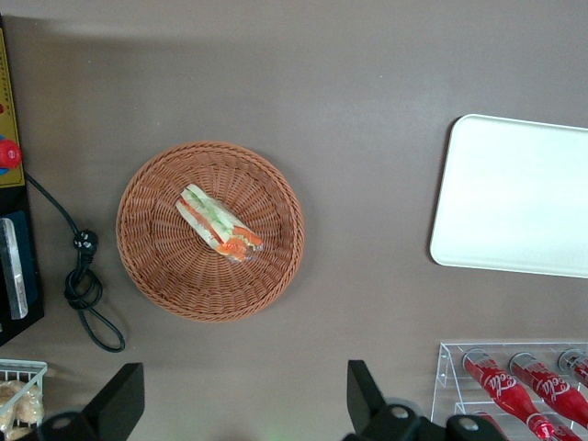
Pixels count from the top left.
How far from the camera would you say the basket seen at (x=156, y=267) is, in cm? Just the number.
59.5

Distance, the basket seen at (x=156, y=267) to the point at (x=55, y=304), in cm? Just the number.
20.3

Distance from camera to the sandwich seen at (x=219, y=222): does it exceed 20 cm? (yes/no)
Yes.

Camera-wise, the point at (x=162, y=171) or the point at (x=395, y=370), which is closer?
point at (x=162, y=171)

